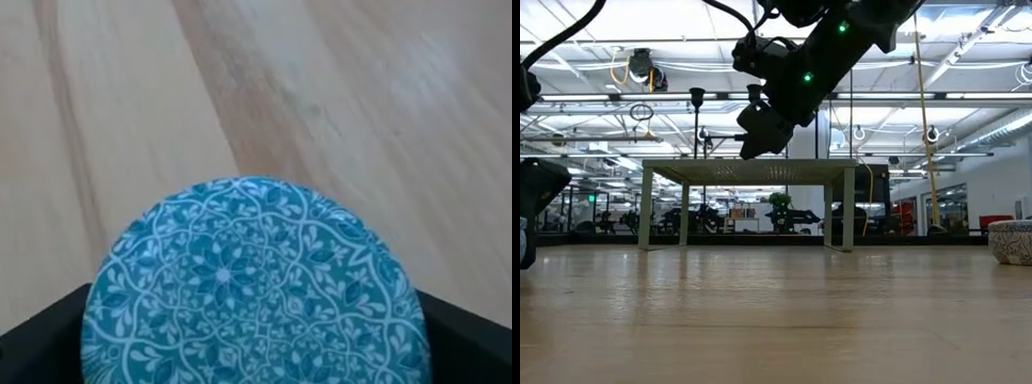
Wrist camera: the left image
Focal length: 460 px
What's the camera's distance to the round blue patterned jar near (256,317), in meters? Round it.
Answer: around 0.08m
Pixel (30,180): how much farther than pixel (228,369), in meters? Round it.
Answer: around 0.06m
For this image, determine the depth of pixel (473,322). (Unit: meters) Round it.
Answer: around 0.09m
Need depth of pixel (205,356) from the camera. (Unit: meters) Round it.
Answer: around 0.07m
